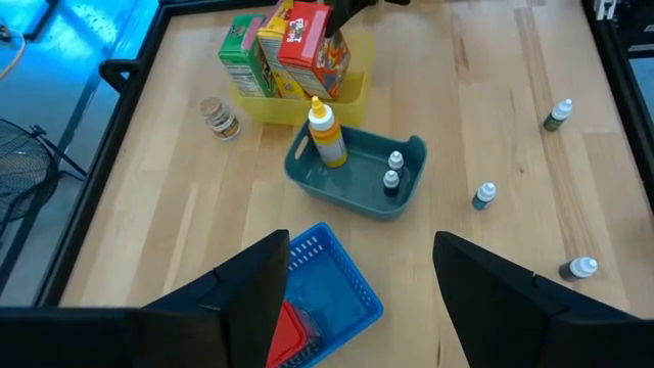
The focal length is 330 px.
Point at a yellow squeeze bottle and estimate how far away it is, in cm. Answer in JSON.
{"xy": [324, 135], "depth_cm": 38.0}
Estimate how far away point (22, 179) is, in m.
1.431
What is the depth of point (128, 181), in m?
0.498
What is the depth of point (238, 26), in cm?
41.1
